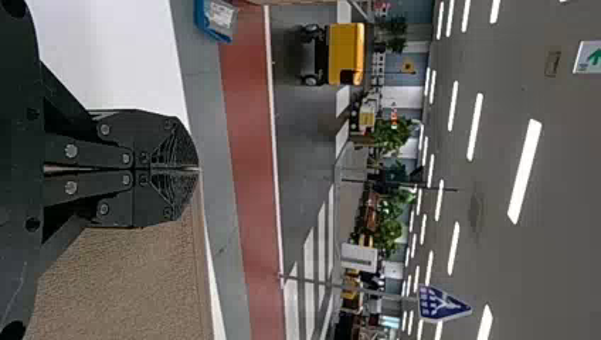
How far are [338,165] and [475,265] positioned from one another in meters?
3.244

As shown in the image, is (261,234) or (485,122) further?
(485,122)

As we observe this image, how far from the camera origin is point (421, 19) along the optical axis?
41.446 feet

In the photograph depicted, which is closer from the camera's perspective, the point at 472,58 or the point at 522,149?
the point at 522,149

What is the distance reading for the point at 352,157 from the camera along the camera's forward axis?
8872mm

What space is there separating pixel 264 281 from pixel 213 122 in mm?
1871

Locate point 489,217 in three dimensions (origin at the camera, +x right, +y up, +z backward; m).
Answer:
(2.860, -0.739, -4.612)

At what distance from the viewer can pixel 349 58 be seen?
368.8 cm

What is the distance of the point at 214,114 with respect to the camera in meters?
2.039

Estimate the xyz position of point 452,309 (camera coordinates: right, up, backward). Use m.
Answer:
(1.466, -1.359, -2.934)

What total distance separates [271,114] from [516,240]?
128.57 inches

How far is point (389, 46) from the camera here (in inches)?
533.34

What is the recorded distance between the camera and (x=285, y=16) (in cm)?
324.1

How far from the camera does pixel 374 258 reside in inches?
295.75

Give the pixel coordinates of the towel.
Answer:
(142, 282)

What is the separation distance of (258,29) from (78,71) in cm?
254.4

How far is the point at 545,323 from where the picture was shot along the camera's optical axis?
2.919m

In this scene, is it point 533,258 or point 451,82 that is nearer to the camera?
point 533,258
